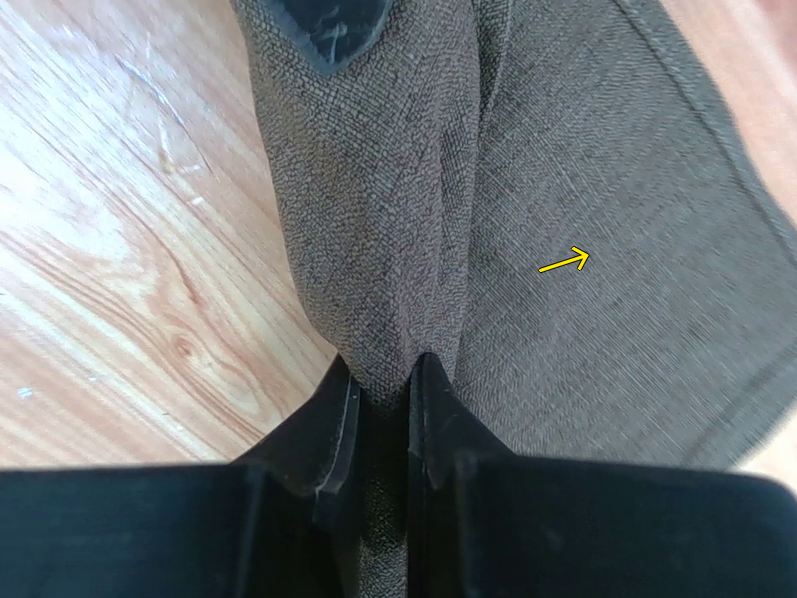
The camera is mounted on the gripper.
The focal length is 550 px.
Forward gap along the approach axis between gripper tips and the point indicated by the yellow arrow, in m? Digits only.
0.035

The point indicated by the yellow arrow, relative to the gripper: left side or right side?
right

